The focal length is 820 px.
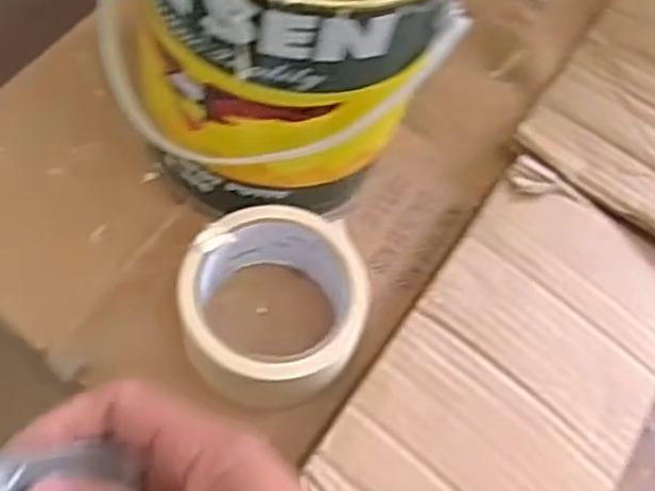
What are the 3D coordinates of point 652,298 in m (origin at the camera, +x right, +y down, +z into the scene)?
(0.188, 0.029, 0.502)

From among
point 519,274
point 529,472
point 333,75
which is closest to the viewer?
point 333,75

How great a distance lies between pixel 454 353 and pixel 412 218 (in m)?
0.098

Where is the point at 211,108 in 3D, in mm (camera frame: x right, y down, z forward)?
(-58, -69, 406)

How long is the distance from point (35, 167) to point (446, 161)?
0.257 metres

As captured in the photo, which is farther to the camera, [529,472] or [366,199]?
[366,199]

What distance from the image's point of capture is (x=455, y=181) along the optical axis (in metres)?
0.524

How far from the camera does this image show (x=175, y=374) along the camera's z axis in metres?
0.453

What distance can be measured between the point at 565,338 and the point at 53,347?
0.283m

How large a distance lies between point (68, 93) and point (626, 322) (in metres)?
0.361

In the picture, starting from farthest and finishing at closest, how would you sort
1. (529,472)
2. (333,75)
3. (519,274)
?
(519,274) → (529,472) → (333,75)

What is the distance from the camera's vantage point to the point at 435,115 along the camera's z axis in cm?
54.8

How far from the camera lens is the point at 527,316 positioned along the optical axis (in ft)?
1.546

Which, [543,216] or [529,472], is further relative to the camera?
[543,216]

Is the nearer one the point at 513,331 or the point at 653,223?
the point at 513,331

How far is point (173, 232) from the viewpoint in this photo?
1.605 feet

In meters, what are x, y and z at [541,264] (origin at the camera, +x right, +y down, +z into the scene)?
(0.123, 0.010, 0.489)

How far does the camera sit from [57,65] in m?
0.502

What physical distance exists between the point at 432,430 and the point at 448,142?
0.194 meters

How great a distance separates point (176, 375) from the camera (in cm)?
45.3

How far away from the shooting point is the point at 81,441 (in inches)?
11.39

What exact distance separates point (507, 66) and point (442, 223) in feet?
0.432

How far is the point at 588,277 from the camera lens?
1.627ft
